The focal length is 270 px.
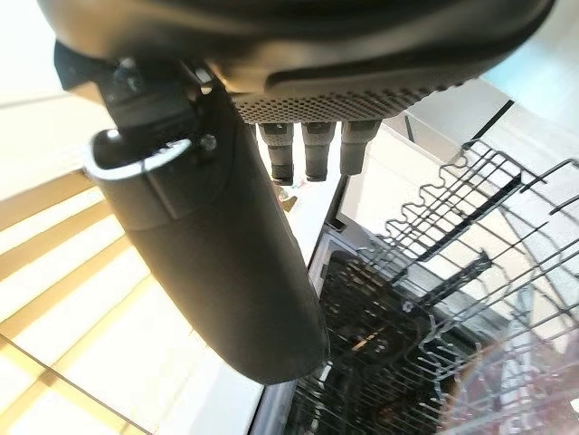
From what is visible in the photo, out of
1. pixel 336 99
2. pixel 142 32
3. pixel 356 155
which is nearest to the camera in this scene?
pixel 142 32

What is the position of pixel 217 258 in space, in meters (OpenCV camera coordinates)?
(-0.017, 0.008, 0.066)

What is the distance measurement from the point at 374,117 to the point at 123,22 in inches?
2.45

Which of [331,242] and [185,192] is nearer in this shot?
[185,192]

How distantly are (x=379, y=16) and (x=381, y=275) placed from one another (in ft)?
1.655

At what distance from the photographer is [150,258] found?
6.7cm

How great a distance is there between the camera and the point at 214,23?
0.139ft

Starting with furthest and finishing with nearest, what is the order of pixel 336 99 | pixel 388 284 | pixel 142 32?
pixel 388 284
pixel 336 99
pixel 142 32

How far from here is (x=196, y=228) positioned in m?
0.061

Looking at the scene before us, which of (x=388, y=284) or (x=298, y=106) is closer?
(x=298, y=106)

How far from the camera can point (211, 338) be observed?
0.081m

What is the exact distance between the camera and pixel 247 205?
6.4 centimetres

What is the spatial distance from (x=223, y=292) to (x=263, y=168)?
0.034 m

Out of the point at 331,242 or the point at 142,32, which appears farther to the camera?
the point at 331,242

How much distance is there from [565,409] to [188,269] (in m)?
0.299

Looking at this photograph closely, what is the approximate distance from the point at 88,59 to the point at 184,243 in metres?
0.038

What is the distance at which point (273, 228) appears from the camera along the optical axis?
0.236 feet

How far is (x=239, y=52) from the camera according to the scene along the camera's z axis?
0.048 m

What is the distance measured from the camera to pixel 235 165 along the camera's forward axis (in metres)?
0.060

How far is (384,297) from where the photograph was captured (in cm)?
50.9

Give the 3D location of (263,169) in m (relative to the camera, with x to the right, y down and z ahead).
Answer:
(-0.006, -0.014, 0.068)

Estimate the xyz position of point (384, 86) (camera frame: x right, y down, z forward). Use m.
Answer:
(0.020, -0.029, 0.059)

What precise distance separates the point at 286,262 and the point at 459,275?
481mm
